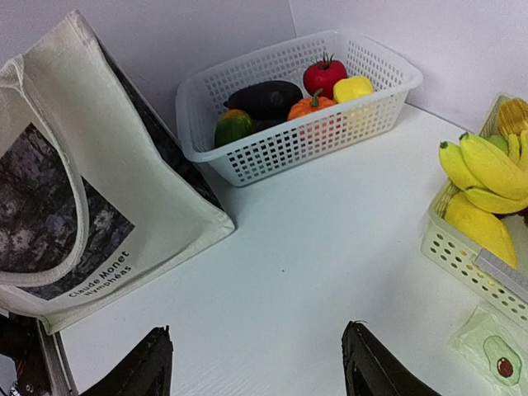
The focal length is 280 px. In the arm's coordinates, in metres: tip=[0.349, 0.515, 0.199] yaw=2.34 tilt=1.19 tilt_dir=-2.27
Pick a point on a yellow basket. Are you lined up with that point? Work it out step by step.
Yellow basket: pixel (462, 248)
Spot straight below the gripper: (308, 378)
Error right in the picture ≈ 0.163 m
Error up in the picture ≈ 0.080 m
Picture right, in the arm's axes = (cos(yaw), sin(yaw)) = (cos(2.34), sin(2.34)) = (-0.696, 0.718)
Picture up, in the arm's axes = (-sin(yaw), cos(yaw)) = (-0.718, -0.696)
Move = error right * picture right + error up * picture up = 0.163 * (-0.696, 0.718) + 0.080 * (-0.718, -0.696) = (-0.171, 0.061) m
Goal = tip + move = (0.349, 0.515) + (-0.171, 0.061) = (0.178, 0.576) m
Length of the move = sqrt((-0.171)^2 + 0.061^2) = 0.182 m
Lined up (within 0.02 m)? 0.182 >= 0.02, so no
